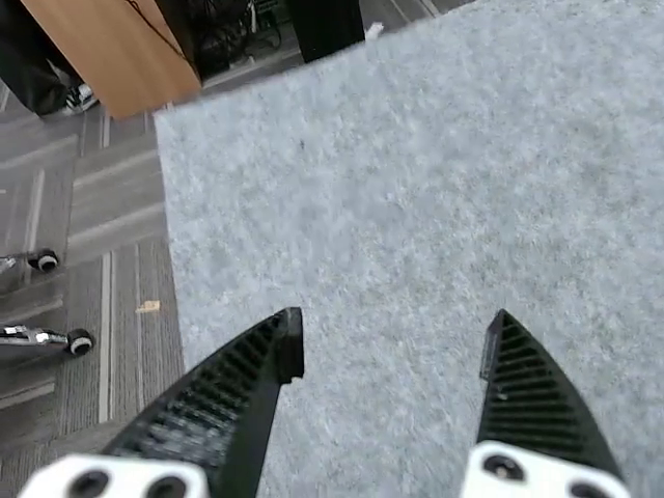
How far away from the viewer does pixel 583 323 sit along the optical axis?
8.15 inches

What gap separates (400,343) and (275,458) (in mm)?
79

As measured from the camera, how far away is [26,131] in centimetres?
207.8

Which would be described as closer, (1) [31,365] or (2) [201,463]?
(2) [201,463]

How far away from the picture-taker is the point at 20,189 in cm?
186.2

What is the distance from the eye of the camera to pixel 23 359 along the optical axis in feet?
4.570

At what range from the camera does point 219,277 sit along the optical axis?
0.283 metres

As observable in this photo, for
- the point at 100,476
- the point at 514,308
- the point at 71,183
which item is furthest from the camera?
the point at 71,183

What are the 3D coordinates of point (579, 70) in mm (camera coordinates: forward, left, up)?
(285, -156, 105)

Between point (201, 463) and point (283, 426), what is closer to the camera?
point (201, 463)

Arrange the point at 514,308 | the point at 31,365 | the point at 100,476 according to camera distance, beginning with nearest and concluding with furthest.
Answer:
1. the point at 100,476
2. the point at 514,308
3. the point at 31,365

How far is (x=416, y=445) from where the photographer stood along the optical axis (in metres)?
0.202

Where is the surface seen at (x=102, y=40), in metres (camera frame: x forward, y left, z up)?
(1.674, 0.770, 0.721)

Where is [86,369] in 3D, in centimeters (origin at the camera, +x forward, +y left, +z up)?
(133.8, 66.0, -35.2)

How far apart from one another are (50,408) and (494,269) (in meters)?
1.418

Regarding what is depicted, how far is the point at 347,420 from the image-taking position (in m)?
0.217

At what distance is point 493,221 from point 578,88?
0.342ft

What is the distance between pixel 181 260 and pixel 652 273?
0.252m

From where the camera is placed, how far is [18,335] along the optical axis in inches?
50.35

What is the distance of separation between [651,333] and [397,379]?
0.107m

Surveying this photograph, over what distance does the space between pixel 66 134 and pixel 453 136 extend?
2064mm

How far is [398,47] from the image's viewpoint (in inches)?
13.62
